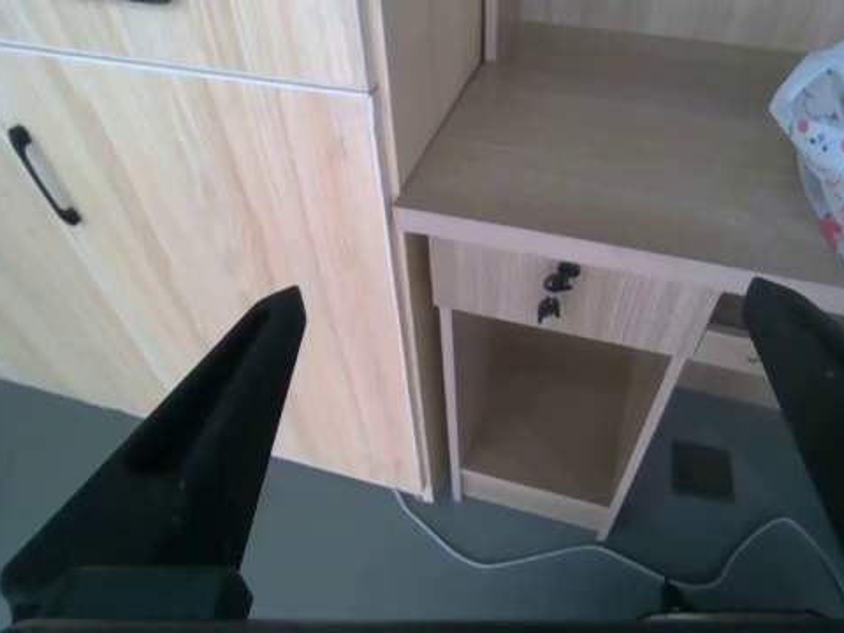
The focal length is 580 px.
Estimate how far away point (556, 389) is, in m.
1.081
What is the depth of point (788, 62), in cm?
73.7
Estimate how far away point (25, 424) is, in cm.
122.9
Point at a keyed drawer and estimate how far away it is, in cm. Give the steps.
Location: (621, 308)
Edges: (430, 270), (696, 323)
Span in the image = √((696 - 430)² + (323 - 270)²) = 271 px
Actual span ≈ 27.7 cm
Depth = focal length × actual span / span in the image = 580 × 27.7 / 271 = 59.3 cm
